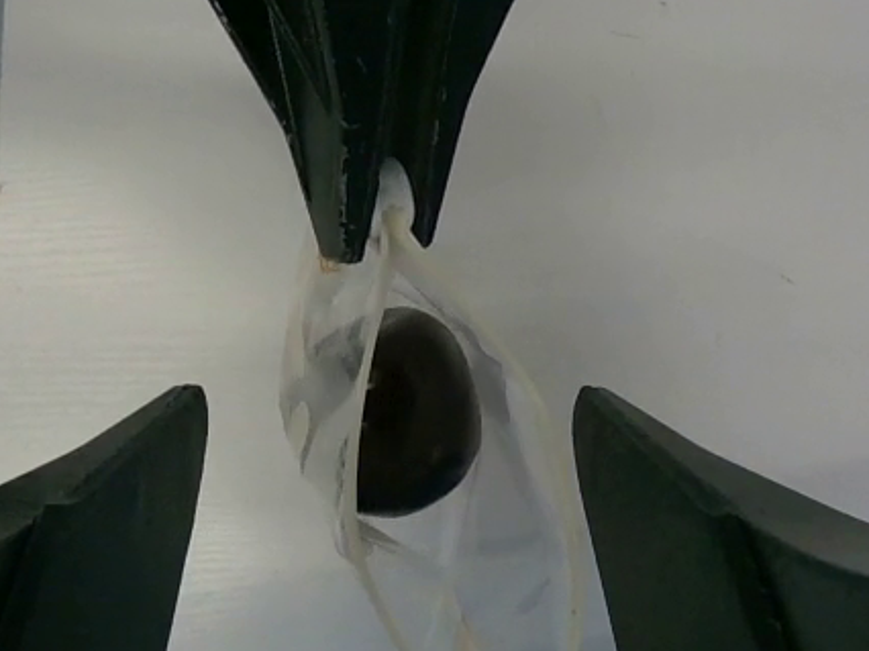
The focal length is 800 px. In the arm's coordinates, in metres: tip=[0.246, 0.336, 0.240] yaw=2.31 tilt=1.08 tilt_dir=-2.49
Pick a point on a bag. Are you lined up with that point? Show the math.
Bag: at (421, 435)
Going straight down, the gripper lands at: (373, 411)
Offset right in the image ≈ 0.012 m
Offset up in the image ≈ -0.004 m
Image right, in the arm's axes = (cos(yaw), sin(yaw)) = (cos(2.31), sin(2.31)) = (-0.674, 0.739)
Image up, in the arm's axes = (-sin(yaw), cos(yaw)) = (-0.739, -0.674)
Move = offset right · image right + offset up · image up = 0.012 · (-0.674, 0.739) + (-0.004) · (-0.739, -0.674) = (-0.005, 0.012) m
New position = tip + move = (0.246, 0.336) + (-0.005, 0.012) = (0.241, 0.348) m
Distance to move = √((-0.005)² + 0.012²) = 0.013 m
Lined up (within 0.02 m)? 0.013 < 0.02, so yes
